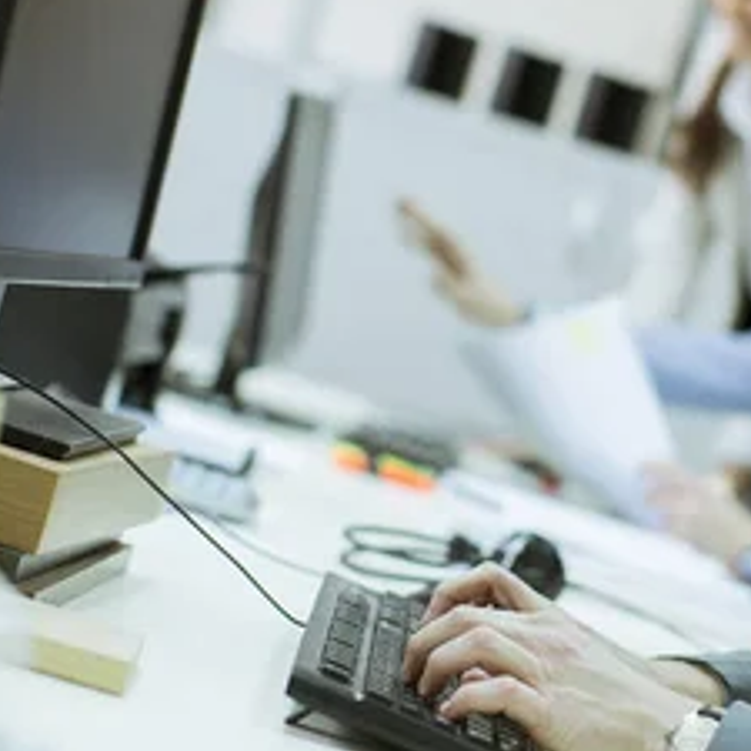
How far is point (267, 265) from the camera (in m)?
2.438
